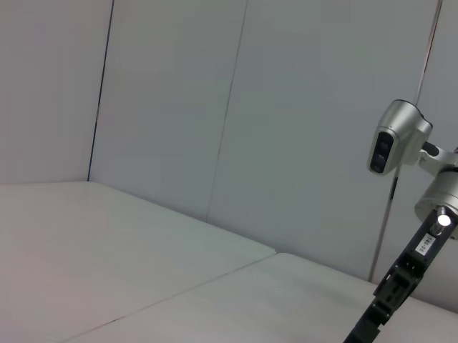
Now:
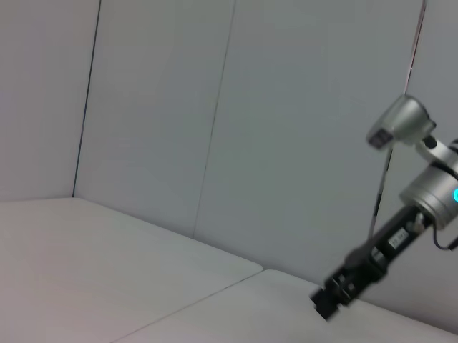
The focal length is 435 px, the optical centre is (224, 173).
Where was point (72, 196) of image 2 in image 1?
[87, 180]
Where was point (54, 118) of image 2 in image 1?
[69, 102]
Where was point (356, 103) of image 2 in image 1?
[372, 85]
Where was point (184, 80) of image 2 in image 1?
[198, 63]
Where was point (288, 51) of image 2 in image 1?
[303, 33]
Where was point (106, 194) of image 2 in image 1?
[120, 179]
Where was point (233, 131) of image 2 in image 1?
[247, 115]
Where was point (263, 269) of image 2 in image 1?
[276, 252]
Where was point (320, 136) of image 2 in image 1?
[335, 119]
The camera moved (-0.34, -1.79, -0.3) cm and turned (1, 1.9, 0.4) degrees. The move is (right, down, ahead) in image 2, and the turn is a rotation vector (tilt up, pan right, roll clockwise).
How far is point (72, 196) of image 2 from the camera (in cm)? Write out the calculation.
Match in image 1: (87, 180)
Lens distortion: small
Corrected for the turn = (87, 180) rotated by (-1, -1.9, -0.4) degrees = (71, 189)
Disparity in y = 189 - 196 = -7 px, too small to triangulate
Estimated depth ≈ 112.9 cm
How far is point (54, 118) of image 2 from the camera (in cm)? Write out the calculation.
Match in image 1: (69, 102)
Lens distortion: small
Corrected for the turn = (69, 102) rotated by (-1, -1.9, -0.4) degrees = (53, 110)
Disparity in y = 110 - 118 = -8 px, too small to triangulate
Estimated depth ≈ 103.8 cm
